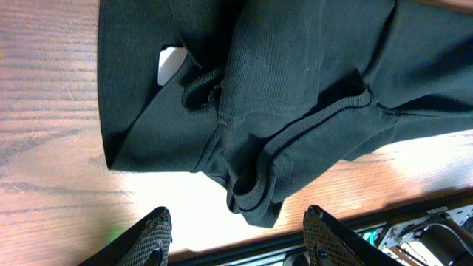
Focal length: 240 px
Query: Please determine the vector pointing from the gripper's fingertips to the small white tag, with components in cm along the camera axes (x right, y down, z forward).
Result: (-4.6, -9.0, 7.7)
